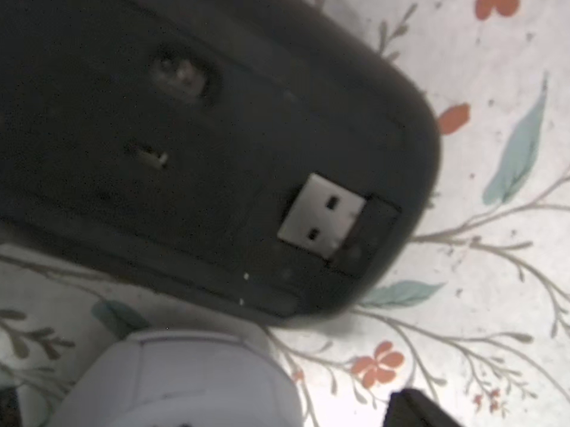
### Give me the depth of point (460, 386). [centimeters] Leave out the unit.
14.3

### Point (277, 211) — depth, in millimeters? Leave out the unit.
67

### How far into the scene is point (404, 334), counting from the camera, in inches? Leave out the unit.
5.0

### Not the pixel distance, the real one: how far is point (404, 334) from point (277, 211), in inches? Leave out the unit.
2.9

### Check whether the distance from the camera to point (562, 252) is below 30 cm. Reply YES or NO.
YES.

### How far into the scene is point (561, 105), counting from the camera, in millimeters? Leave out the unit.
117

